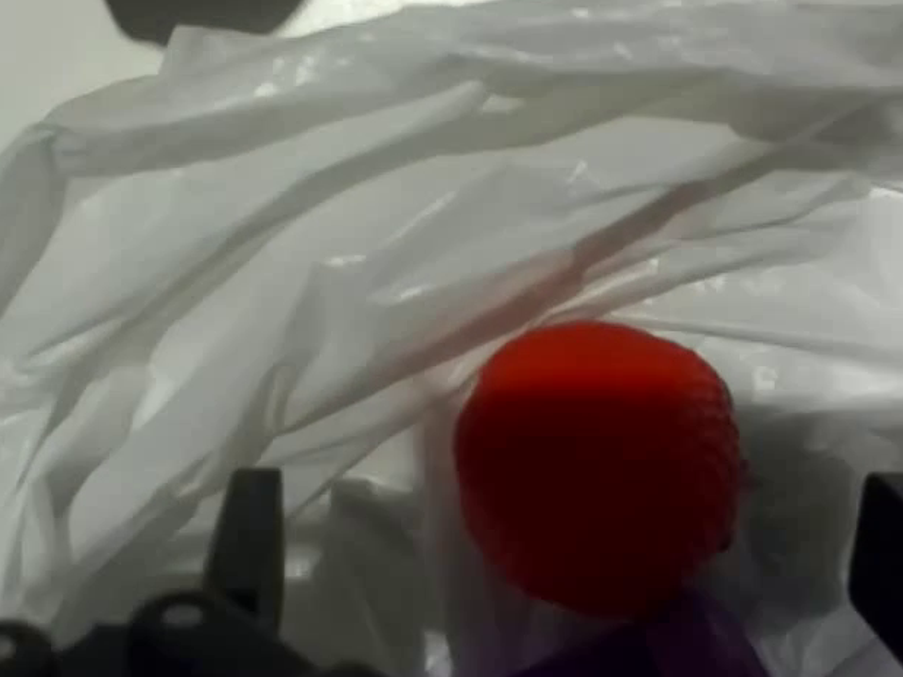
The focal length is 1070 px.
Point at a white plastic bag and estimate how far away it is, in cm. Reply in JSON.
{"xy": [894, 162], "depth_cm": 17.5}
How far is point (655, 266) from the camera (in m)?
0.180
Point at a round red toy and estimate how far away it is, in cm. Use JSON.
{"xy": [595, 425], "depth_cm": 15.3}
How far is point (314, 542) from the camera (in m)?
0.202
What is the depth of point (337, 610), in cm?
20.3
